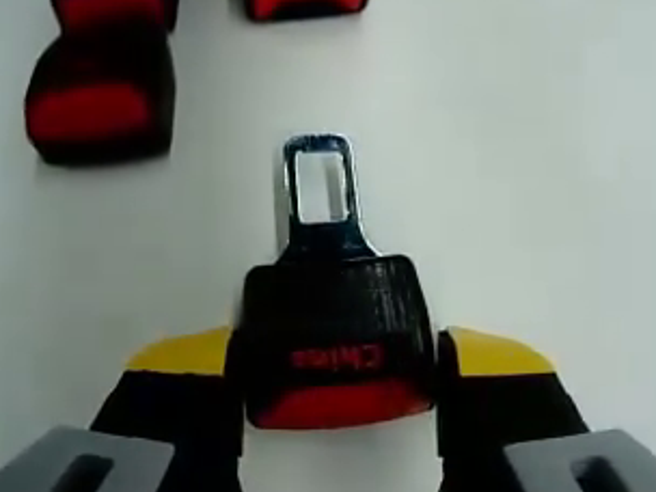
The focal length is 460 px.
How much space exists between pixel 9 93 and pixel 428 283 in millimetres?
181

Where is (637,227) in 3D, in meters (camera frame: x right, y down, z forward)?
(0.126, 0.000, 0.156)

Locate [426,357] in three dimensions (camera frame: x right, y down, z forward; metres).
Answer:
(0.026, 0.030, 0.118)

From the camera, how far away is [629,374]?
13.9cm

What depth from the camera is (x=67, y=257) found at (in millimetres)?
137

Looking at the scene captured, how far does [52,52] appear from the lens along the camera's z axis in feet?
0.412

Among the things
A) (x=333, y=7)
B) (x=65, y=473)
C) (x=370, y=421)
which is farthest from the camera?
(x=333, y=7)

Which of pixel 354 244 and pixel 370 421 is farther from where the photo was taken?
pixel 354 244

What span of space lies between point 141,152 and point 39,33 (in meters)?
0.094

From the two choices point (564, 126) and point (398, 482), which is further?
point (564, 126)

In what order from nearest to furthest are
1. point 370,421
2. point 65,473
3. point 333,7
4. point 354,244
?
point 65,473, point 370,421, point 354,244, point 333,7

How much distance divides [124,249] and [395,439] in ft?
0.340

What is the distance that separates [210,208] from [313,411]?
7.3 centimetres

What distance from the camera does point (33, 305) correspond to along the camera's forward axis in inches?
5.15

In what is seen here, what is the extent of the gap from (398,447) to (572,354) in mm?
67

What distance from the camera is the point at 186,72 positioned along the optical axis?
160 millimetres

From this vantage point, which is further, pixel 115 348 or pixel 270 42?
pixel 270 42

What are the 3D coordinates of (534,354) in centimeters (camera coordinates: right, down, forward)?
(4.7, 2.7, 9.7)

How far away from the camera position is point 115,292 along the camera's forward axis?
13.6 cm

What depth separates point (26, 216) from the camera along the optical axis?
0.456ft

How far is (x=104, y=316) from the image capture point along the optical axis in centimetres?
13.3

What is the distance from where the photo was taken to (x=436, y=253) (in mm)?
148

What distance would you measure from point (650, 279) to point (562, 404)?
0.365 feet
